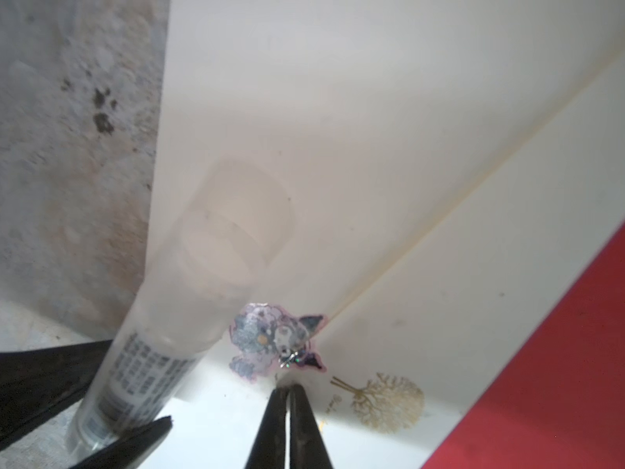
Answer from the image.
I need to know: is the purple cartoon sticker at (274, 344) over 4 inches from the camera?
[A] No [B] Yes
[A]

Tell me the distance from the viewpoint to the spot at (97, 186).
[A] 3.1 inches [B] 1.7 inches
[A]

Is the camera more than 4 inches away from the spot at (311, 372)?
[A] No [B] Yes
[A]

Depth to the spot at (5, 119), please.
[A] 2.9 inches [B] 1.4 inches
[A]

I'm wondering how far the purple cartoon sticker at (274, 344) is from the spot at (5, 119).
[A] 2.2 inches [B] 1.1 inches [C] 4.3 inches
[C]

